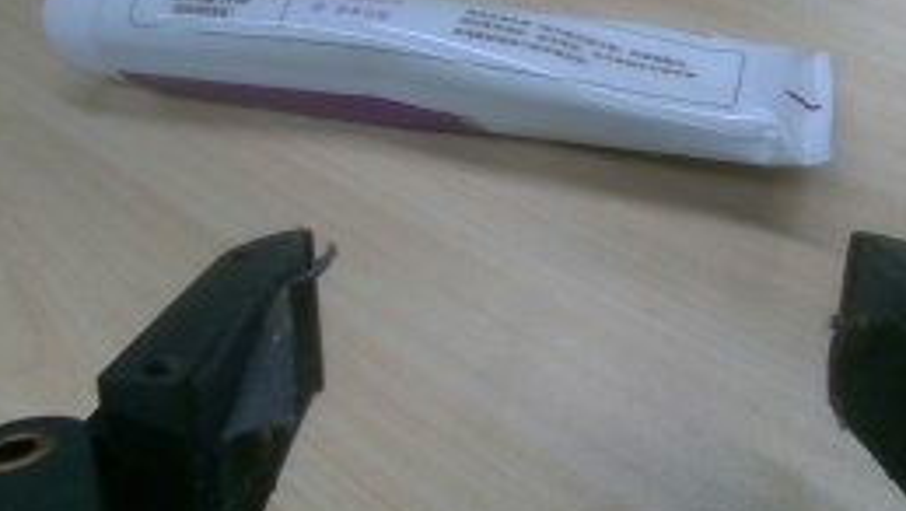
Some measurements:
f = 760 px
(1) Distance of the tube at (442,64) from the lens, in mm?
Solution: 168 millimetres
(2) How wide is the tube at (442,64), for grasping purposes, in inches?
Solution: 1 inch
